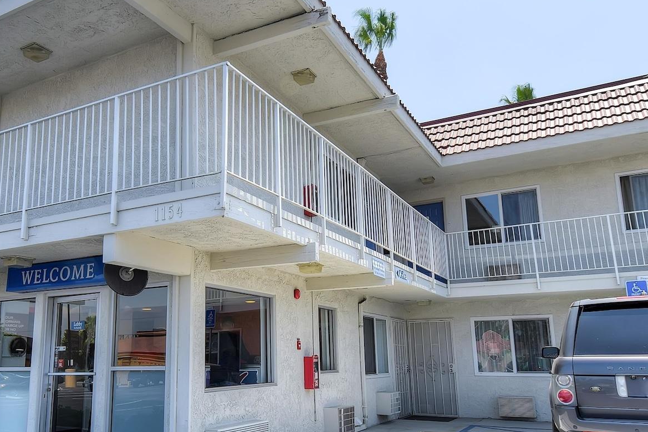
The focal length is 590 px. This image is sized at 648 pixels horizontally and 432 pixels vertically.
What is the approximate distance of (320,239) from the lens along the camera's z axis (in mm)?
7411

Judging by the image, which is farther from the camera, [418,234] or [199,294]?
[418,234]

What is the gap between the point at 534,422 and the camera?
12.6 m

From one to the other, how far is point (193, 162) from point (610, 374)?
4.86m

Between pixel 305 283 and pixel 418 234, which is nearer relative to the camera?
pixel 305 283

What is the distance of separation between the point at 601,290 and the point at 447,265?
2.94 meters

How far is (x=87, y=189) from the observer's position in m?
7.58

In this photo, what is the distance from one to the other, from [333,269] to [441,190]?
6.51 m

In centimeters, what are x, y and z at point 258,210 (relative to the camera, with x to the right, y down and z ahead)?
(-69, -5, 615)

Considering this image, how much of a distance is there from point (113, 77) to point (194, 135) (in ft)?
7.24

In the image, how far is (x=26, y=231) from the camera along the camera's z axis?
6.52m

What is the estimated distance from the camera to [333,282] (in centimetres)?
983

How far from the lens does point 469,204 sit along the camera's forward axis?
14.5 metres

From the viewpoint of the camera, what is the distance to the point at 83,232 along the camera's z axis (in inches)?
241

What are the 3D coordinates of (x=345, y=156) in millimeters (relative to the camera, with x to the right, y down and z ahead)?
(278, -837, 8562)

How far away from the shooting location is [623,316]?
262 inches

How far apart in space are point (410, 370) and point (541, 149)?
569 cm

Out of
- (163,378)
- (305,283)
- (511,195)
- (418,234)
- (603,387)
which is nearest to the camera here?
(603,387)

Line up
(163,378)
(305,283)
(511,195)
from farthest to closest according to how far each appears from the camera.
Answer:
(511,195)
(305,283)
(163,378)

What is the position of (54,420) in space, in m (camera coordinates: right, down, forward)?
(-3.81, 2.89, 7.84)

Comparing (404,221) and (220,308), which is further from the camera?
(404,221)

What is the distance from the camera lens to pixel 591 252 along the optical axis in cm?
1268

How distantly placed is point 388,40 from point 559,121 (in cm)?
658
